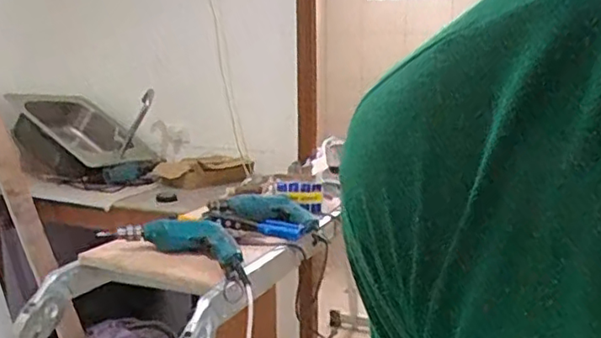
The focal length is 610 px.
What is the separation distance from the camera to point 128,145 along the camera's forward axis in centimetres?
246.2

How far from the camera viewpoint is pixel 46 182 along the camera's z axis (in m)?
2.43

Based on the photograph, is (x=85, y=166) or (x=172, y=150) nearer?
(x=85, y=166)

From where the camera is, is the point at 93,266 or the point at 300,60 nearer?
the point at 93,266

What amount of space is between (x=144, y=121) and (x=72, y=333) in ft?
2.77

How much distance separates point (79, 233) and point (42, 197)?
0.22m

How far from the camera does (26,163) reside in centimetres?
246.3

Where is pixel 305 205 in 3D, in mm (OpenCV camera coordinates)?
(12, 95, 1578)

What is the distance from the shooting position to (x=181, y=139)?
8.789 feet

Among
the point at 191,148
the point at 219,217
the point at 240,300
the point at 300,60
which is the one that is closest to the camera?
the point at 240,300

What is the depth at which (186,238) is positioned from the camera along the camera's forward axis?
4.078 ft

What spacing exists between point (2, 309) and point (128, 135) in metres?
0.86

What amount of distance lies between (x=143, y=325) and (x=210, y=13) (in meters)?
1.21

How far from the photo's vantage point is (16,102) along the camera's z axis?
99.22 inches

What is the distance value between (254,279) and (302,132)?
1.25 m

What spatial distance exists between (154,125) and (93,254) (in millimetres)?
1349

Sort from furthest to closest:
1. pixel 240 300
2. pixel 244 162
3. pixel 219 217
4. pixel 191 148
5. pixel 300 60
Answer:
pixel 191 148
pixel 244 162
pixel 300 60
pixel 219 217
pixel 240 300

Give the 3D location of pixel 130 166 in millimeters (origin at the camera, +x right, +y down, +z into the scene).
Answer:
(-714, -12, 2553)

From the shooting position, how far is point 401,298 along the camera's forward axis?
28.5 cm

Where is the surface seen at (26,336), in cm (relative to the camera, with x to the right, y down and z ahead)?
(-49.0, 30.0, 108.4)

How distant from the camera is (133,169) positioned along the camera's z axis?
2557 millimetres

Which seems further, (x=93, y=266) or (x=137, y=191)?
(x=137, y=191)

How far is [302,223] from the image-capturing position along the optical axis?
1.43 m
